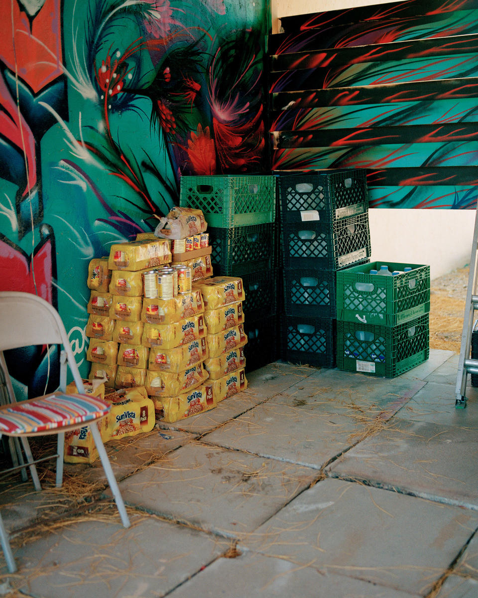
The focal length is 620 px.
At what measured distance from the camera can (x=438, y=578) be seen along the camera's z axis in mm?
2568

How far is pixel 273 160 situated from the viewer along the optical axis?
6535 millimetres

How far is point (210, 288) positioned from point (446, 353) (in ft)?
8.79

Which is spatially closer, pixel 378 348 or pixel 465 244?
pixel 378 348

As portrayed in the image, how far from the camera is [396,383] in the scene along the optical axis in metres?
5.10

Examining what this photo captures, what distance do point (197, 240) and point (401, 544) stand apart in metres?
2.74

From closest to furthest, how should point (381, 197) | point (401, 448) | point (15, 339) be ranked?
point (15, 339) < point (401, 448) < point (381, 197)

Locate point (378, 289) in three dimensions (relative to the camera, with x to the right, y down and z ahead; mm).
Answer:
(1149, -80, 5113)

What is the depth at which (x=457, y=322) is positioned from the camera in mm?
7133

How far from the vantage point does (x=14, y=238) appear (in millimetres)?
3949

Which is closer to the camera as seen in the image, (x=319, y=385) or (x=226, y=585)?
(x=226, y=585)

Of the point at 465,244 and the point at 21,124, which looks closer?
the point at 21,124

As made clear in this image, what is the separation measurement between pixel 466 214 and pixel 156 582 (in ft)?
27.1

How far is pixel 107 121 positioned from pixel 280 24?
9.08 feet

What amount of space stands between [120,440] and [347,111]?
151 inches

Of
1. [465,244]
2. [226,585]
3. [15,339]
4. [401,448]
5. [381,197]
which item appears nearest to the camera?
[226,585]

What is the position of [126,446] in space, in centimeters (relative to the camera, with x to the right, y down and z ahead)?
(-72, 94, 394)

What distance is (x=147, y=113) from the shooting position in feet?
16.3

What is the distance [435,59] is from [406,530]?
170 inches

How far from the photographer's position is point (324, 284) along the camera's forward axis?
216 inches

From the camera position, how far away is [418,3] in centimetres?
560

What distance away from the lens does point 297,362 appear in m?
5.75

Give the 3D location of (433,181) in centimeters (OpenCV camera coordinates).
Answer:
(180, -109, 574)
